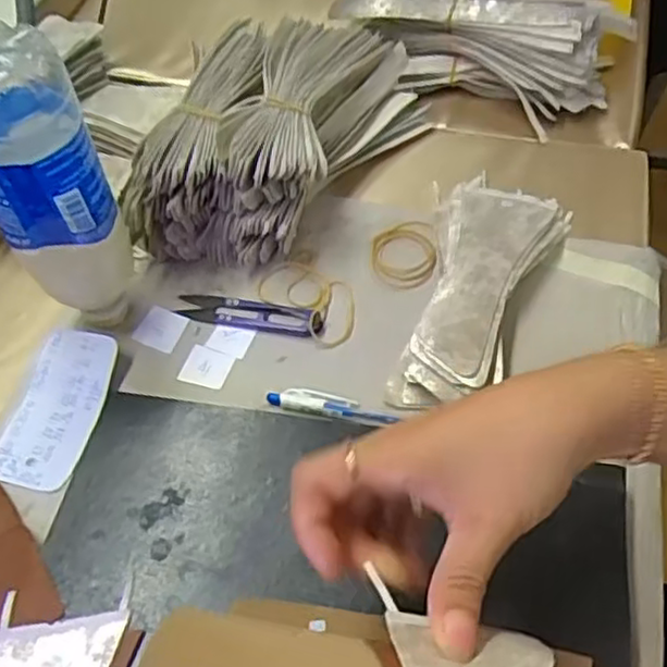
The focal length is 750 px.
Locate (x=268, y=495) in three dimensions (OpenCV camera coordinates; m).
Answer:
(-0.036, 0.089, 0.415)

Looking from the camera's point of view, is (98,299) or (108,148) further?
(108,148)

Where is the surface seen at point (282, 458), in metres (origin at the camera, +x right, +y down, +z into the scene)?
(-0.029, 0.071, 0.425)

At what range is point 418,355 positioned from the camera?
1.501 ft

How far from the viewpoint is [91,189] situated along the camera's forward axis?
1.335ft

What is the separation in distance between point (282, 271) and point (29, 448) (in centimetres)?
20.1

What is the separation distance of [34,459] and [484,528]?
0.961 feet

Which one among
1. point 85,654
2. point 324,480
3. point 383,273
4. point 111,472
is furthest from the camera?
point 383,273

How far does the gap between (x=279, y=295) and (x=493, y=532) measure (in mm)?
276

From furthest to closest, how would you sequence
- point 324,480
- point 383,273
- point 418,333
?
1. point 383,273
2. point 418,333
3. point 324,480

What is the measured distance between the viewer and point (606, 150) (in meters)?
0.606

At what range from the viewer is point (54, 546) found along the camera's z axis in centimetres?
40.1

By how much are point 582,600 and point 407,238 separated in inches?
10.91

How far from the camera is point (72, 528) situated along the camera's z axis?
40.7cm

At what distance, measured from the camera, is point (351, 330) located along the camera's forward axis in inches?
19.94

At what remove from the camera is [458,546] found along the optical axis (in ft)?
0.929

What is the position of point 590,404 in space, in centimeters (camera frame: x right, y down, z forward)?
(9.8, 2.7, 28.7)

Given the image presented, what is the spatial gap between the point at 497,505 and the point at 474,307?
20.3 centimetres

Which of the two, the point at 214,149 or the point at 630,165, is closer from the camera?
the point at 214,149

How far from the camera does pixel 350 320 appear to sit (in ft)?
1.669

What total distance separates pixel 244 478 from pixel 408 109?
0.346 meters

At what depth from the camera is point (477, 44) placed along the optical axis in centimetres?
62.4

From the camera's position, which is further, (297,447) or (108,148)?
(108,148)
